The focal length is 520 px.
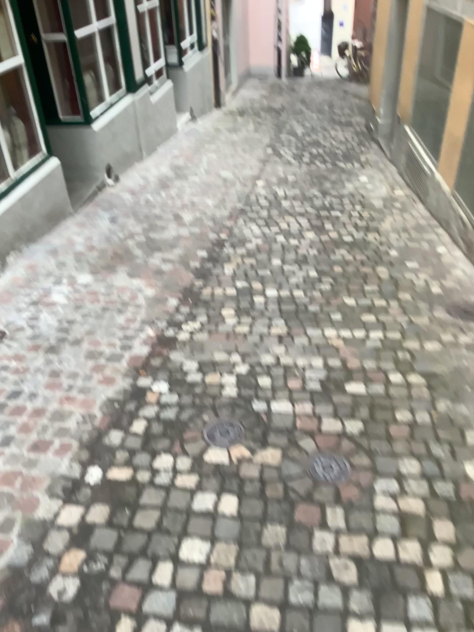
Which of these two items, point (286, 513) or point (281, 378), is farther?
point (281, 378)

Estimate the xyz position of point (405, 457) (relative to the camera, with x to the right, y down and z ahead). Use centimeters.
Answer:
(71, 62, 219)

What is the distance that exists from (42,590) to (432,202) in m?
4.29

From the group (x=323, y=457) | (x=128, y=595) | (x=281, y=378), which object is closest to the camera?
(x=128, y=595)

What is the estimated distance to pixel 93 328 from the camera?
3.11 meters

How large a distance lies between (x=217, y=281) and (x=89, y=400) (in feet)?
4.73

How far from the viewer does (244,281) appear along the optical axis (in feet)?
12.1

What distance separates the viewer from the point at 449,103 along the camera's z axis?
4297 millimetres

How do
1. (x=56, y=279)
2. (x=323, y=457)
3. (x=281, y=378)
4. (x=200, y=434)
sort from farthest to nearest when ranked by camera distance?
(x=56, y=279) → (x=281, y=378) → (x=200, y=434) → (x=323, y=457)

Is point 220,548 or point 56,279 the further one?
point 56,279

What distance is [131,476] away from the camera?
7.00ft

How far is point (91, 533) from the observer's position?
190 cm

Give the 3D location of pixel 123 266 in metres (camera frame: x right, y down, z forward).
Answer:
(-0.84, -0.32, 3.93)

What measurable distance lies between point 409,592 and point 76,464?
135 cm

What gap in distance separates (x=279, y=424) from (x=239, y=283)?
1.43 meters

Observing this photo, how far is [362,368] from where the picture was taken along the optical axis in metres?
2.75

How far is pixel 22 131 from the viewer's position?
427 centimetres

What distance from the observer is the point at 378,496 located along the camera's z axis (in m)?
2.01

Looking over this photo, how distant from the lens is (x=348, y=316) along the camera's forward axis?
3242 mm

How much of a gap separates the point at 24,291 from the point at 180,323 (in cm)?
113

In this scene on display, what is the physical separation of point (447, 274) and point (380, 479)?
2158mm

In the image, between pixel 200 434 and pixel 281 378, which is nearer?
pixel 200 434

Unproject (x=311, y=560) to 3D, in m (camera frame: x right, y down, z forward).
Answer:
(0.25, 0.83, 1.74)
